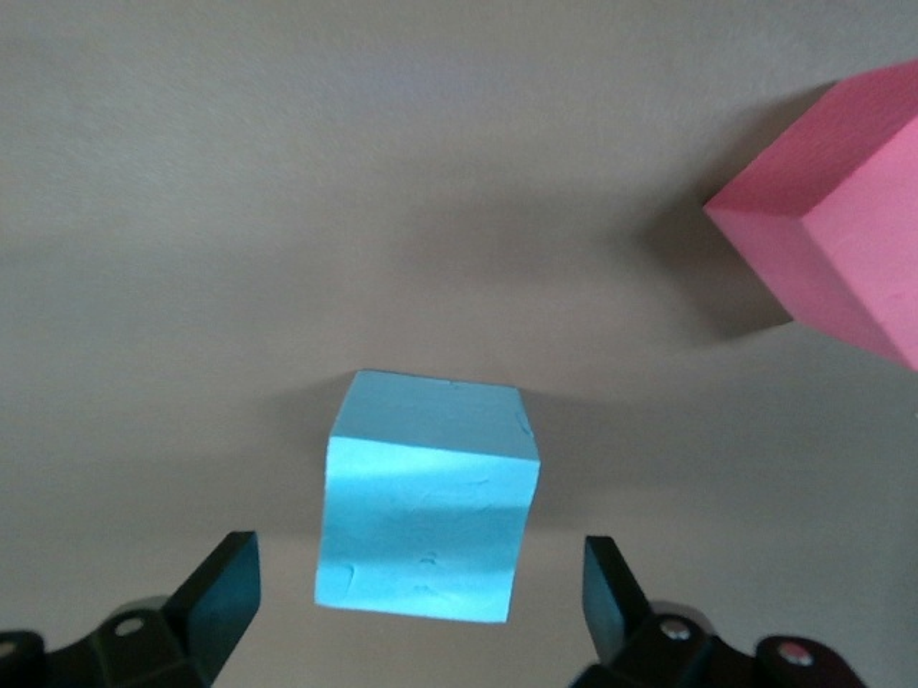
> Determine the displacement, expressed in the gripper frame, that brings the fingertips to the blue block.
Right by 0.2 cm / up by 2.6 cm / back by 0.0 cm.
